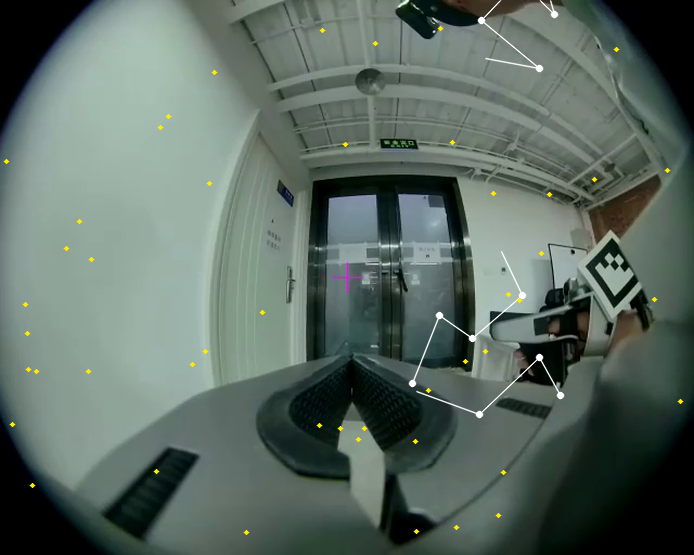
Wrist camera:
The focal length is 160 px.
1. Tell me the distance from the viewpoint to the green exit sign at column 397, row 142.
Approx. 1135 millimeters.
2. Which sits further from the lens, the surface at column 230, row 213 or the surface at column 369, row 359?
The surface at column 230, row 213.
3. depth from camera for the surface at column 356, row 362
Approx. 97 millimeters.
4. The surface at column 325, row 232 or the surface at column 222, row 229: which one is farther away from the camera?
The surface at column 325, row 232.
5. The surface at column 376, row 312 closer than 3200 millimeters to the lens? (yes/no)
Yes.
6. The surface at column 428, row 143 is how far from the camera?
Approx. 1447 millimeters.
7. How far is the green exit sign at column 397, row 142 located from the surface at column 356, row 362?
Approx. 1658 millimeters.
